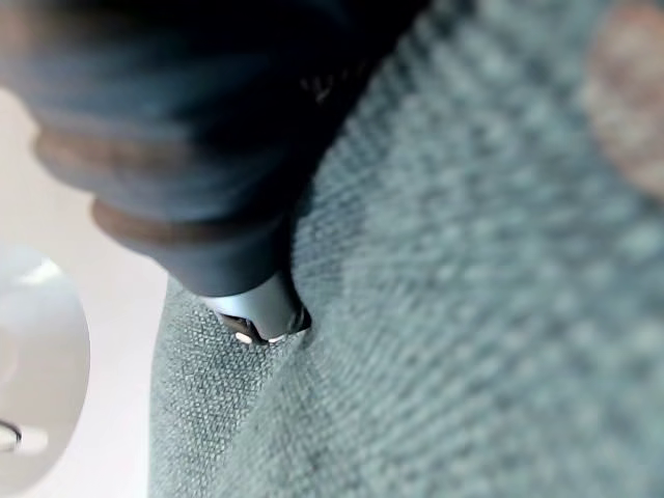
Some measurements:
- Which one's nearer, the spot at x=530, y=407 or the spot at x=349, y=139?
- The spot at x=530, y=407.
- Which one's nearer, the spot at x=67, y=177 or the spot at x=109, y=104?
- The spot at x=109, y=104.
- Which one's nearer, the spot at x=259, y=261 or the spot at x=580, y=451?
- The spot at x=580, y=451.
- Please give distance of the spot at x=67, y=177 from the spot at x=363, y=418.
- Approx. 74 mm.
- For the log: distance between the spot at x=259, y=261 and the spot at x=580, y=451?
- Approx. 64 mm.
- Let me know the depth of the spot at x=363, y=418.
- Approx. 67 mm.
